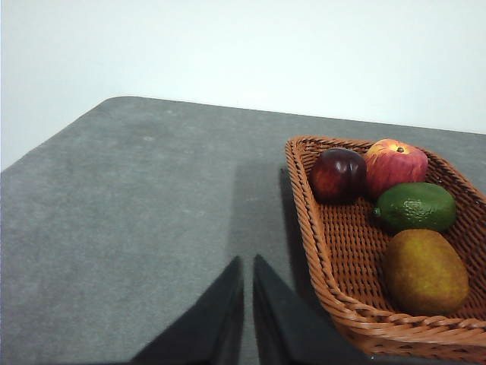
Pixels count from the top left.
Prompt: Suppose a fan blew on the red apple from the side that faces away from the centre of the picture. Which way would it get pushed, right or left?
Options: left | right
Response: left

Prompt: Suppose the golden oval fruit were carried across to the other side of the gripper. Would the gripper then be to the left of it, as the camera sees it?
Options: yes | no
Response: no

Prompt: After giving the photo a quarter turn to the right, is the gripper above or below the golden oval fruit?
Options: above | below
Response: above

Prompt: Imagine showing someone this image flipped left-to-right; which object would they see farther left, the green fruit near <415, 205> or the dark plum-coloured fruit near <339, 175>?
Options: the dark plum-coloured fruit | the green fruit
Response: the green fruit

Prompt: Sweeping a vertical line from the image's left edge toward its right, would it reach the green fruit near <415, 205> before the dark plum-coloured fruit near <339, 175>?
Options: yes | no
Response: no

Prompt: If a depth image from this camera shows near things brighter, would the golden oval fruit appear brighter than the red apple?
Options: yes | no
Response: yes

